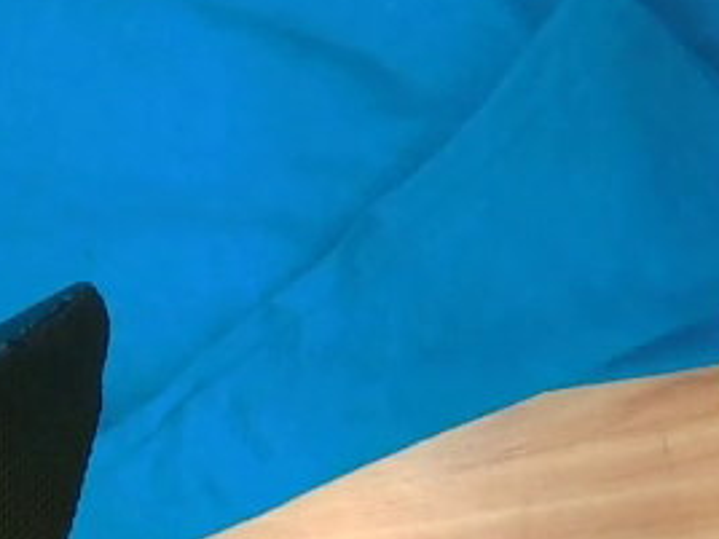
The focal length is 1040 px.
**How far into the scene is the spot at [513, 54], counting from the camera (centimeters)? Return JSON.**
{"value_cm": 30.6}

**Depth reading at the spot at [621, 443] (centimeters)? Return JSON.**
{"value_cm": 30.8}

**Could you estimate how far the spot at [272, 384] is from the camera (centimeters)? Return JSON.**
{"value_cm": 33.8}

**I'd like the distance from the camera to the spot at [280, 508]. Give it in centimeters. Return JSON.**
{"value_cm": 34.7}

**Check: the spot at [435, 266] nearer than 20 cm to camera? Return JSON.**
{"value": false}

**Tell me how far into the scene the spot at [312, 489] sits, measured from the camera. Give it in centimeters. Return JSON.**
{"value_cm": 33.5}

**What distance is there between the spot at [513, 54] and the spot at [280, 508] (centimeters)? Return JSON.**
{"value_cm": 16.3}

